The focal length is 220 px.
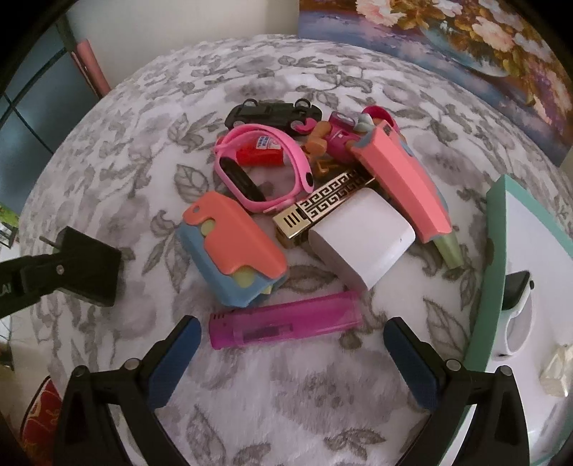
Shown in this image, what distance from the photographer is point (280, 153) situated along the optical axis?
13.9 cm

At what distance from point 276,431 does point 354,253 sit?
10.7 cm

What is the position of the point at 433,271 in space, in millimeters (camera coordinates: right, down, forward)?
(90, 12, 118)

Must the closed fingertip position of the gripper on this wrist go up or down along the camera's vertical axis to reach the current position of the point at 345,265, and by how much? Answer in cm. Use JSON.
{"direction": "up", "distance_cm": 3.0}

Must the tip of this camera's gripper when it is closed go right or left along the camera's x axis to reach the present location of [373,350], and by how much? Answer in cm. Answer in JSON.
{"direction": "right", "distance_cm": 4.4}

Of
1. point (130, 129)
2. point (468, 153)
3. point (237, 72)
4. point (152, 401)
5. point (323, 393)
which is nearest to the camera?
point (152, 401)

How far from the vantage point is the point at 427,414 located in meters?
0.09

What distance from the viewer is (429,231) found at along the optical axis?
0.10 metres

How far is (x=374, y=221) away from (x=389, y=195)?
0.061 ft

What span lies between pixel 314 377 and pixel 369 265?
2.59 inches

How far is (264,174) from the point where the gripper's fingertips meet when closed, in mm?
97

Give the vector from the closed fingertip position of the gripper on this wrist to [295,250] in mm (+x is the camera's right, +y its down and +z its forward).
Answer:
(2, -37, 1)

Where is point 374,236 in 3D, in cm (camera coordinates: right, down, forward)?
(4.1, -0.8, 10.2)

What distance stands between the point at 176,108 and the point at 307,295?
26.7cm

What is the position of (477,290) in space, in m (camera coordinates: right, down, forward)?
(0.130, 0.026, 0.110)

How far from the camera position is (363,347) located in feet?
0.35

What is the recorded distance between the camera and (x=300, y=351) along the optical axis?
0.11 meters

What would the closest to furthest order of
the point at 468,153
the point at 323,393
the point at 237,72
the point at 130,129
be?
the point at 323,393, the point at 468,153, the point at 130,129, the point at 237,72

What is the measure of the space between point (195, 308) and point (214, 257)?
0.122 ft

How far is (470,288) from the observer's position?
11.1 centimetres

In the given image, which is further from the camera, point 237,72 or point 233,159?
point 237,72

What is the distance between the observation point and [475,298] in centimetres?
10.8

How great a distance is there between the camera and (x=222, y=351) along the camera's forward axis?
0.369 feet

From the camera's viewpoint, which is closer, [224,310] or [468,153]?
[224,310]

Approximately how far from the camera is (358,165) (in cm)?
12.5

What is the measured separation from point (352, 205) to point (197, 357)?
0.12 metres

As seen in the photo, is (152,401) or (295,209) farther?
(295,209)
